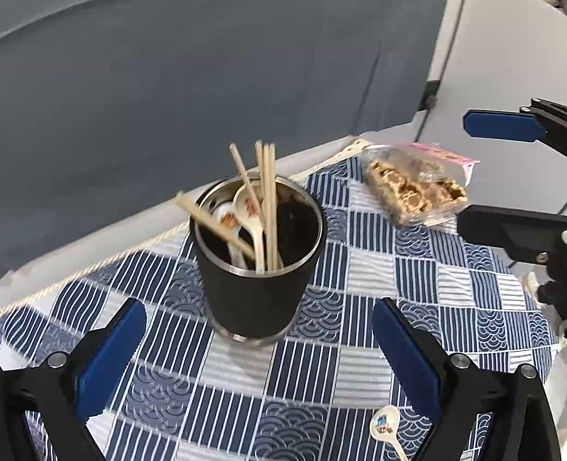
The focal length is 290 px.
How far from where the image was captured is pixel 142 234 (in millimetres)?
379

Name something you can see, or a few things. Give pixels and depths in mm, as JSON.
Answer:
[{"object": "blue checked cloth", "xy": [369, 272], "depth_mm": 375}, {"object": "black cup", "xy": [256, 286], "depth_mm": 194}, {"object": "small spoon", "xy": [387, 426], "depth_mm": 253}]

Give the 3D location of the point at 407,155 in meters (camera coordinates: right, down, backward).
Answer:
(0.224, -0.132, -0.464)

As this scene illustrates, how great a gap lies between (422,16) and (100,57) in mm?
559

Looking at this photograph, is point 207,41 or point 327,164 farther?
point 327,164

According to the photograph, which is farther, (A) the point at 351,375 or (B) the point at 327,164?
(B) the point at 327,164

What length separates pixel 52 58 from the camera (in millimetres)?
165

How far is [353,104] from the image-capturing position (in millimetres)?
488

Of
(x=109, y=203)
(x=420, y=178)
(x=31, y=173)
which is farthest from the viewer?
(x=420, y=178)

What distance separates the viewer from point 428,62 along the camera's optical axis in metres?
0.516

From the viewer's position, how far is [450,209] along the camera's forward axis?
1.465 feet

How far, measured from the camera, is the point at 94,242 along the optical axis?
14.00 inches

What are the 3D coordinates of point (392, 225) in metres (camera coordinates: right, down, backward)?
(0.174, -0.006, -0.431)

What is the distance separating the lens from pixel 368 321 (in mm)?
338

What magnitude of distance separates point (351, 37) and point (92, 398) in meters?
0.488

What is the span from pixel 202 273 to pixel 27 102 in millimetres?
253

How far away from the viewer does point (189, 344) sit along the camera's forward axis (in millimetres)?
294

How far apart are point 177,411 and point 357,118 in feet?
1.853
